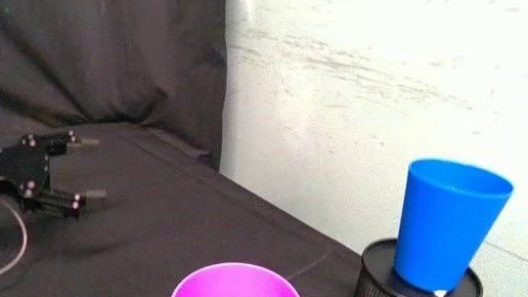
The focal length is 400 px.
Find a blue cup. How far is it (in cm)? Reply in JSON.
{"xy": [454, 200], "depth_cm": 24.7}
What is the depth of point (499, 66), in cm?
54.7
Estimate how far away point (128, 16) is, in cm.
74.4
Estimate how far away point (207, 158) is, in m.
0.937
